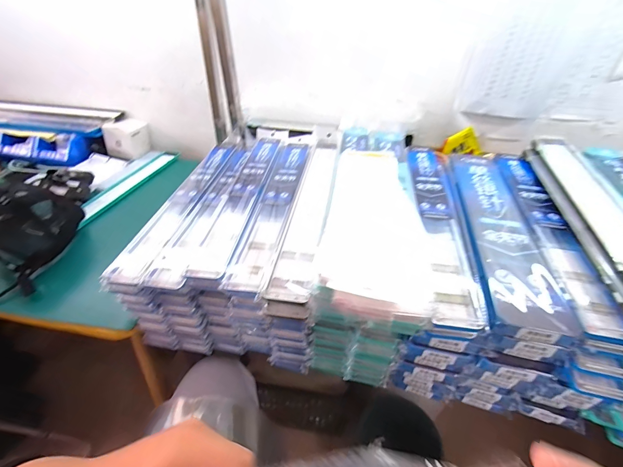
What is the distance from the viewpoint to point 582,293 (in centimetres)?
38.7

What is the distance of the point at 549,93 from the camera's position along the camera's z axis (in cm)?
73.0

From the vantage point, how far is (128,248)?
0.46 meters

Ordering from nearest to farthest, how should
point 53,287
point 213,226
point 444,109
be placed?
point 213,226, point 53,287, point 444,109

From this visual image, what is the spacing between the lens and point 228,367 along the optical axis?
0.58 meters

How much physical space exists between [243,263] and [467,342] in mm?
297

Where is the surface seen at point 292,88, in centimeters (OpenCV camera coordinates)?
(-5.4, -41.2, 85.4)

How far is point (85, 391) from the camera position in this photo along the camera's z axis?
1.18 m

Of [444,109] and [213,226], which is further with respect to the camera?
[444,109]

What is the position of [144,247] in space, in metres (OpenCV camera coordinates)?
(-0.260, 0.021, 0.468)

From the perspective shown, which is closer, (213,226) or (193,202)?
(213,226)

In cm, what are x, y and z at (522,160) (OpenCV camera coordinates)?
(42.8, -14.7, 60.8)

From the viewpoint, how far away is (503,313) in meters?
0.34

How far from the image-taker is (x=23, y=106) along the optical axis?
1056mm

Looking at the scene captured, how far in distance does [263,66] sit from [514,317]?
782 millimetres

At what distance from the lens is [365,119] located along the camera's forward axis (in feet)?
2.98

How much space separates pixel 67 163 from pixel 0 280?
46.1cm

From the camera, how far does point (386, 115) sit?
2.904 ft

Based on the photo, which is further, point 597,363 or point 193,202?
point 193,202

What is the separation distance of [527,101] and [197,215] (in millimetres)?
822

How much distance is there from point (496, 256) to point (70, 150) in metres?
1.18

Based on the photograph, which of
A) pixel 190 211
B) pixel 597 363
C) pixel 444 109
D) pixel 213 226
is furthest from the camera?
pixel 444 109

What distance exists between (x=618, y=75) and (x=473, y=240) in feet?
2.10
